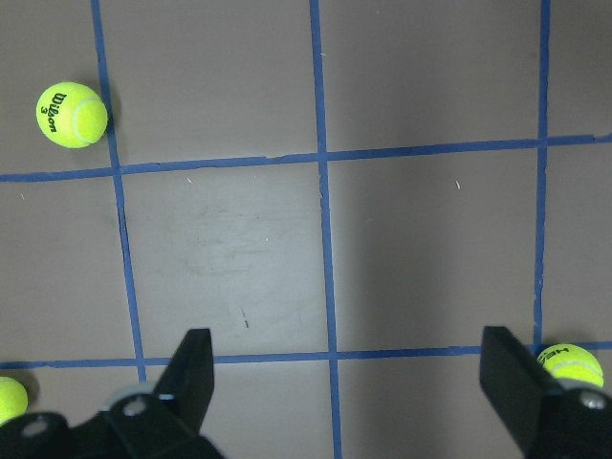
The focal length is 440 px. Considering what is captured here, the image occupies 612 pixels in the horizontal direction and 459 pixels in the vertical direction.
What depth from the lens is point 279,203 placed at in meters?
0.512

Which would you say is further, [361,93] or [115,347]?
[115,347]

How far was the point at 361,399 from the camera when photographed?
0.532 m

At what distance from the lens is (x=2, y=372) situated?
0.557 m

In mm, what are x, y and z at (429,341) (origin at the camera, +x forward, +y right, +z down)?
(518, 142, 129)

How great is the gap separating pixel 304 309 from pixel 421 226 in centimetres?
16.6

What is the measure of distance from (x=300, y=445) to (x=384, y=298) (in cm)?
21.1

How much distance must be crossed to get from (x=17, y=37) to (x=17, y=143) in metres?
0.121

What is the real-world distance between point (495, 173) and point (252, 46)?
12.00 inches

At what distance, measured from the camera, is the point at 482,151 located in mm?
492

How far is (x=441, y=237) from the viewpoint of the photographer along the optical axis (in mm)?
505

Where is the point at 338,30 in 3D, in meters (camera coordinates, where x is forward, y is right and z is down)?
(0.485, 0.032, -0.220)

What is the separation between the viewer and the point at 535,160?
0.490m

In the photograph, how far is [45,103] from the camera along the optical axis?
45.3 cm

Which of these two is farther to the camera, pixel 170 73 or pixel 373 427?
pixel 373 427

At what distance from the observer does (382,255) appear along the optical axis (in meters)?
0.511

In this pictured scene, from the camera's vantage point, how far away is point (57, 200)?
0.527 m

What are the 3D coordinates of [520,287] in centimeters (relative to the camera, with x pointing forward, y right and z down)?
(50.5, 24.2, 6.4)

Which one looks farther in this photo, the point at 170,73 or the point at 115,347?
the point at 115,347

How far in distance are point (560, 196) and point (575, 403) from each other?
0.455 m

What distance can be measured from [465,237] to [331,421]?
0.271 m
